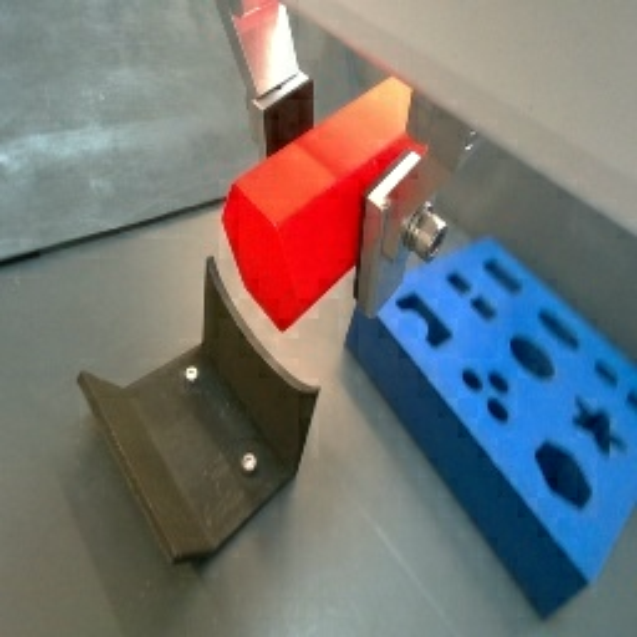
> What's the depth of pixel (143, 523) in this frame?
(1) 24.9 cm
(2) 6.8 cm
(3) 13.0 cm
(1) 24.9 cm
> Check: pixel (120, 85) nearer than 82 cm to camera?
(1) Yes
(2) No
(1) Yes
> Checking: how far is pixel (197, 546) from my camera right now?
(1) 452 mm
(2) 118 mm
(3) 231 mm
(3) 231 mm
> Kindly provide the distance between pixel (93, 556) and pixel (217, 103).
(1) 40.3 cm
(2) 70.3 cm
(1) 40.3 cm
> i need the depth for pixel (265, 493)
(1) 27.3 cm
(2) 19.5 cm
(1) 27.3 cm
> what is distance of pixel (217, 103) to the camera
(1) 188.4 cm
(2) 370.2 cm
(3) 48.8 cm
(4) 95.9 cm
(3) 48.8 cm
